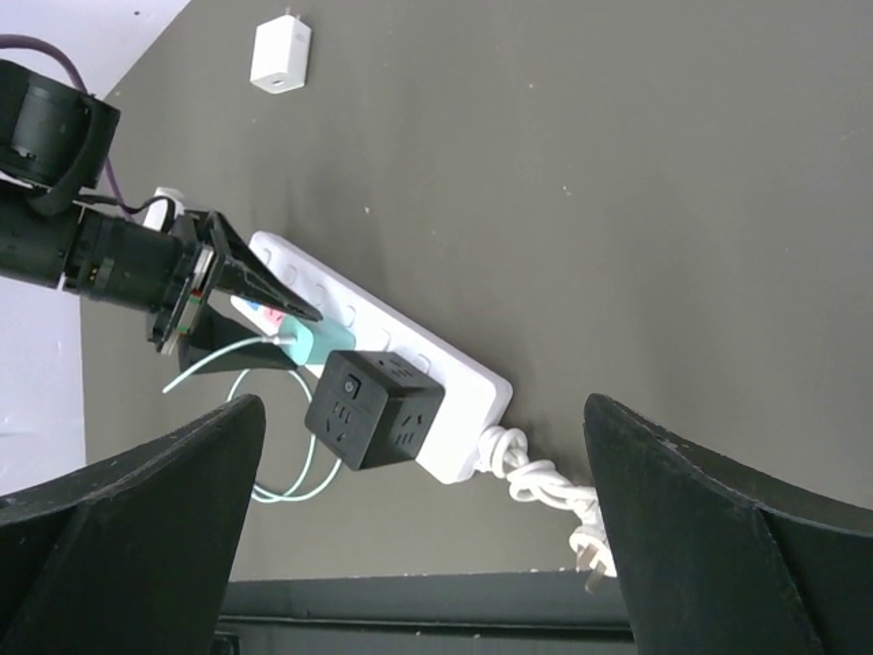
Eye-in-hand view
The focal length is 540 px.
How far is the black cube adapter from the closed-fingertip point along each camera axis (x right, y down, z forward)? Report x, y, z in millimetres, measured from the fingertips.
-34, 25, 178
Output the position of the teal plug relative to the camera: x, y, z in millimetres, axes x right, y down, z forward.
-87, 6, 391
